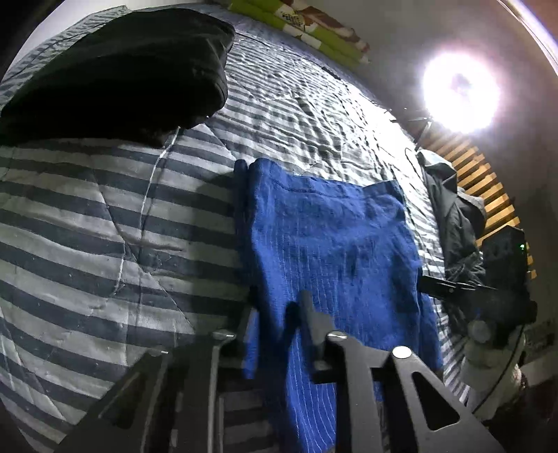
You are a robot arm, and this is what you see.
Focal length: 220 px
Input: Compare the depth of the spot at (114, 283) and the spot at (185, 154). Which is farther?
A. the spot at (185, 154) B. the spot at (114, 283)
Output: A.
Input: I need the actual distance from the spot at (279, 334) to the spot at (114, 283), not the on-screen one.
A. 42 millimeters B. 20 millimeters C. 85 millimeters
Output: C.
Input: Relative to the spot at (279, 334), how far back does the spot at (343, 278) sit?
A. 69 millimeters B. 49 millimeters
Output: B.
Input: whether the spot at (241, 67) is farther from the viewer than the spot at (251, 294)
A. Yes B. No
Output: A.
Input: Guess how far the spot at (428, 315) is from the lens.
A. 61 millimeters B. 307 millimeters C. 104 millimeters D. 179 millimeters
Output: D.
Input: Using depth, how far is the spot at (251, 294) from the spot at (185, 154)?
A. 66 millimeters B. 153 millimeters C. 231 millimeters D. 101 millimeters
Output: D.
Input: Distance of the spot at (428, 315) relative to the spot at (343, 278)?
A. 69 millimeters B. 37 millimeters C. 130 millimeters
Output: C.
